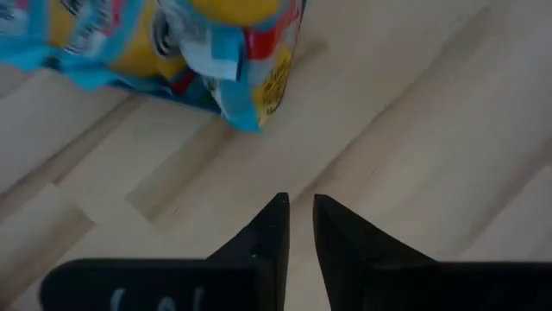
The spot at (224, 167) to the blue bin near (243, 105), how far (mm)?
approximately 87 mm
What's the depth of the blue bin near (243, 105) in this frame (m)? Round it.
approximately 0.14 m
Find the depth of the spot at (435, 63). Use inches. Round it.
approximately 9 in
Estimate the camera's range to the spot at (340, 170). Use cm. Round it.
approximately 23 cm
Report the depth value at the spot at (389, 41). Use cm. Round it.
approximately 23 cm
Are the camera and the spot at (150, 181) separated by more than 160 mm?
yes
